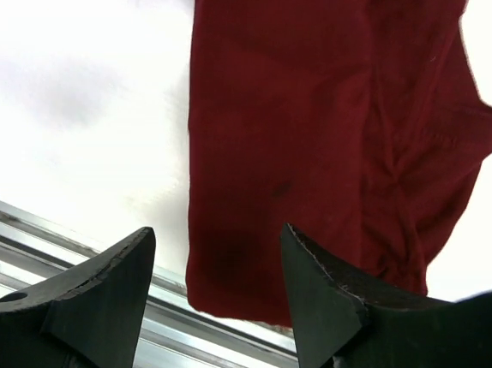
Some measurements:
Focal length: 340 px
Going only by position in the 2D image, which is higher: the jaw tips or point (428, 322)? The jaw tips are higher in the 2D image.
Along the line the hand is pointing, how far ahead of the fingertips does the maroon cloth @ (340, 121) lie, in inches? Approx. 2.9in.
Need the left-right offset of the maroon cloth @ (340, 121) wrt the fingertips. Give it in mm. 70mm to the right or so.
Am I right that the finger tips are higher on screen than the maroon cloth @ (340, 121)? No.
